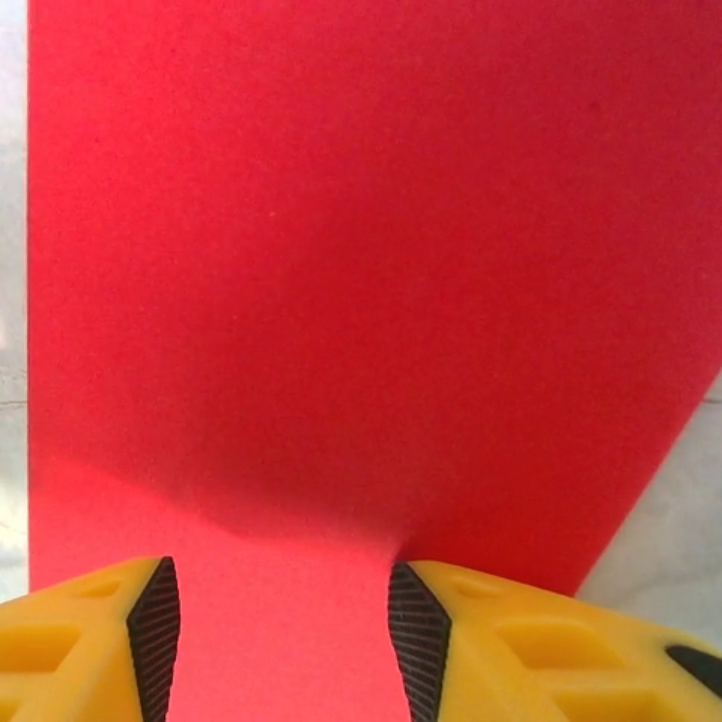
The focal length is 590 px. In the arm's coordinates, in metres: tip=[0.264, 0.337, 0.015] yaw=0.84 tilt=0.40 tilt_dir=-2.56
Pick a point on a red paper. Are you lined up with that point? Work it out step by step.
Red paper: pixel (331, 271)
Where the gripper would land: (301, 562)
Offset right in the image ≈ 0.006 m
Offset up in the image ≈ 0.049 m
Image right, in the arm's axes = (cos(yaw), sin(yaw)) = (cos(0.84), sin(0.84)) = (0.667, 0.745)
Image up, in the arm's axes = (-sin(yaw), cos(yaw)) = (-0.745, 0.667)
Move = offset right · image right + offset up · image up = 0.006 · (0.667, 0.745) + 0.049 · (-0.745, 0.667) = (-0.033, 0.037) m
Goal = tip + move = (0.264, 0.337) + (-0.033, 0.037) = (0.231, 0.374) m
Length of the move = √((-0.033)² + 0.037²) = 0.050 m
Lined up (within 0.02 m)? 0.050 ≥ 0.02, so no
